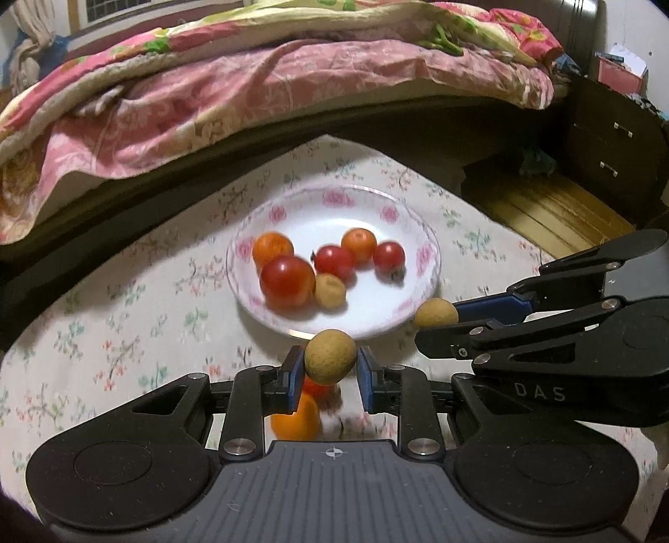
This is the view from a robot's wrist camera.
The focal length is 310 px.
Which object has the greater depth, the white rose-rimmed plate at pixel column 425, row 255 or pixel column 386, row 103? pixel column 386, row 103
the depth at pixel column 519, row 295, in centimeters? 15.0 centimeters
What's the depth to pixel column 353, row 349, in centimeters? 14.5 centimeters
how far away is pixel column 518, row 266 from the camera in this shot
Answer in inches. 11.5 inches
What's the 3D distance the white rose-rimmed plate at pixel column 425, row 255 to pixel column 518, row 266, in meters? 0.117 meters
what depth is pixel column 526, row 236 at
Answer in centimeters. 77.8 centimeters
